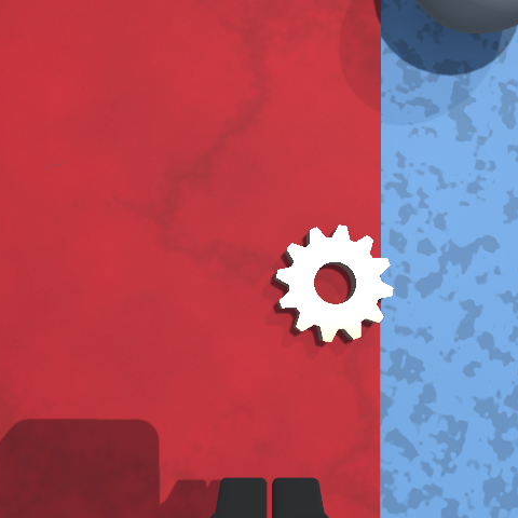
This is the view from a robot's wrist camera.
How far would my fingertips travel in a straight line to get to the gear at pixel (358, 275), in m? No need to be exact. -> 0.09 m
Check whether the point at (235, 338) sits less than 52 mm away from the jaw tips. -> no
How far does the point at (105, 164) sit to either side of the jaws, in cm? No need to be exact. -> 6 cm left
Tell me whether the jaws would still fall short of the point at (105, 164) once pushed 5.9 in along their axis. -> no
